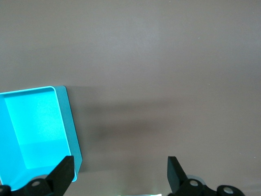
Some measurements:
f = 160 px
what depth is the bin @ 72,135 at
A) 37.2 cm B) 54.0 cm
B
From this vantage point, how far off is the spot at pixel 115,154?
A) 20.6 cm B) 61.2 cm C) 105.5 cm D) 35.5 cm
B
Could you figure out which of the spot at pixel 101,10 and the spot at pixel 58,160 is farther away?
A) the spot at pixel 101,10 B) the spot at pixel 58,160
B
The spot at pixel 23,160 is how far from the camera?
A) 33.4 cm B) 59.8 cm
B
